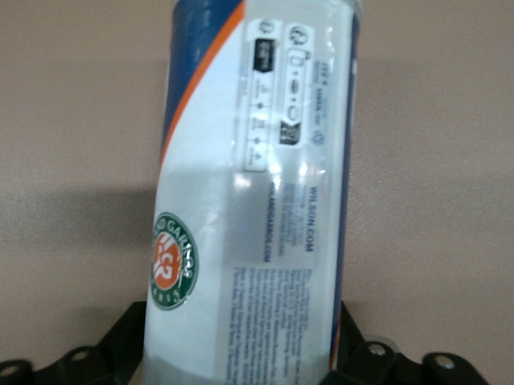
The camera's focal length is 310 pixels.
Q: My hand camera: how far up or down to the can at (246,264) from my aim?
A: 4.6 cm up
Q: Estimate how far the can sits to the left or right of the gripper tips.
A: 0.7 cm right
